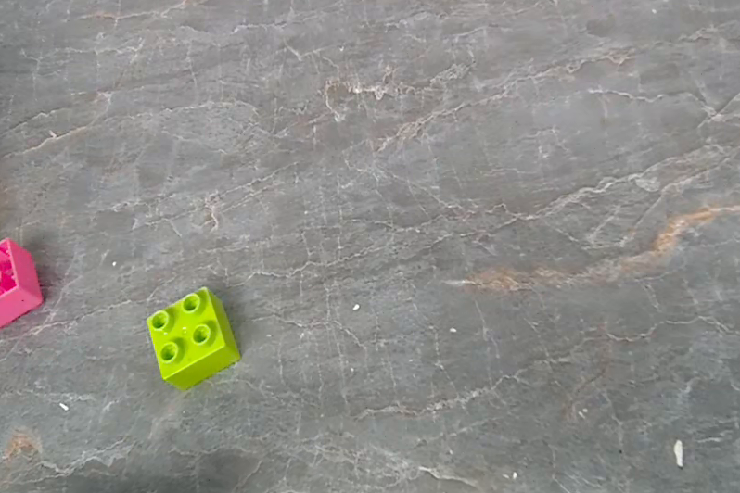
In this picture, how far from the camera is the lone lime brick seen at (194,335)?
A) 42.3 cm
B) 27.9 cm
B)
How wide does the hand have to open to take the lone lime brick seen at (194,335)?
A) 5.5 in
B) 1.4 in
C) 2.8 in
B)
